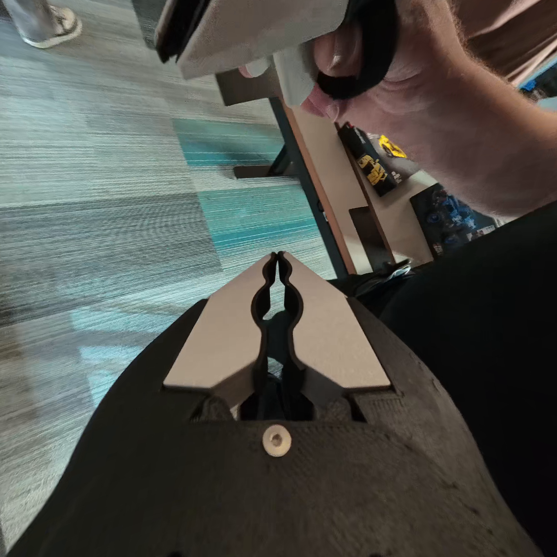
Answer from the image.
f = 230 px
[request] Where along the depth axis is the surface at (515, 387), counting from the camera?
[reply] approximately 0.153 m
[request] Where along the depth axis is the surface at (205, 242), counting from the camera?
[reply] approximately 1.213 m
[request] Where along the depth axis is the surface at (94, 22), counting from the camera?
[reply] approximately 1.252 m
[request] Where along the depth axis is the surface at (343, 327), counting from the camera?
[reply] approximately 0.081 m
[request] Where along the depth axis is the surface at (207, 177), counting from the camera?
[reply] approximately 1.309 m
